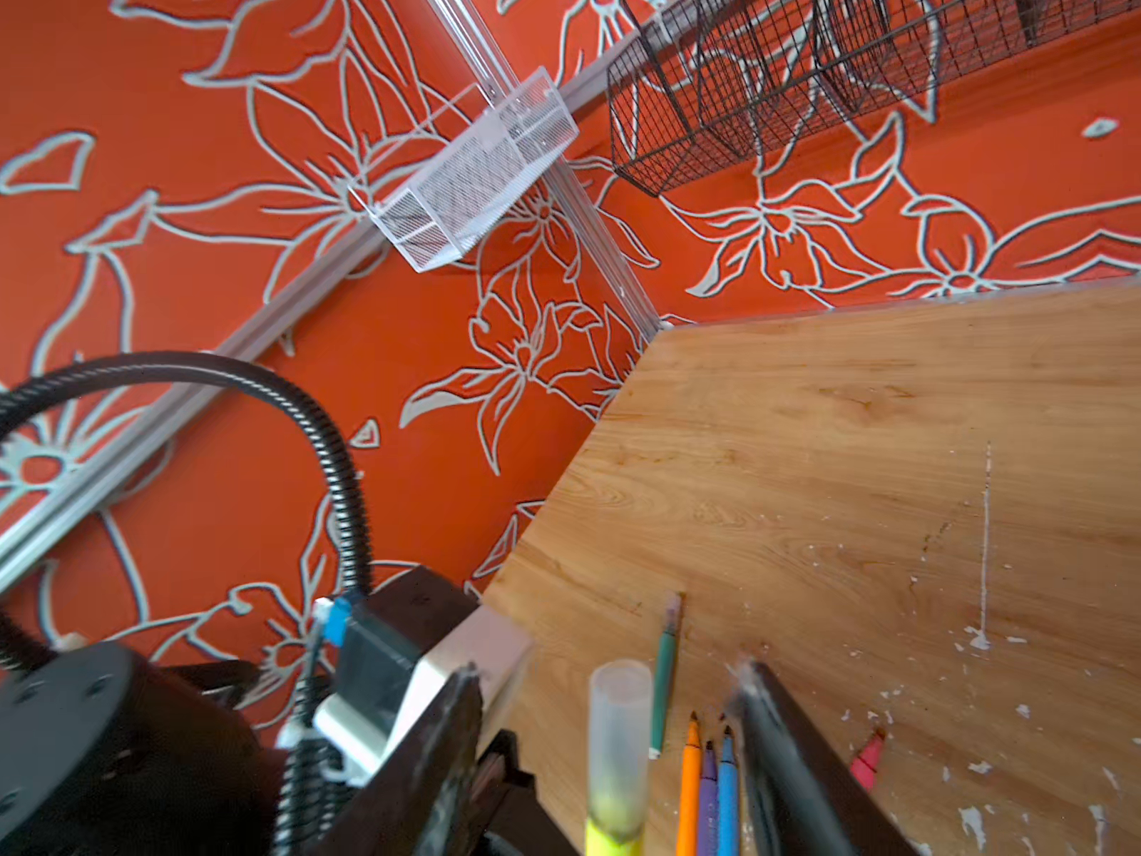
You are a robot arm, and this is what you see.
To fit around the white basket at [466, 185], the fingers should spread 10.2 cm.
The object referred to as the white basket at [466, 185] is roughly 28.6 cm long.
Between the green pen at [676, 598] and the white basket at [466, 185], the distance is 49.8 cm.
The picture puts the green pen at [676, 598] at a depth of 50.5 cm.
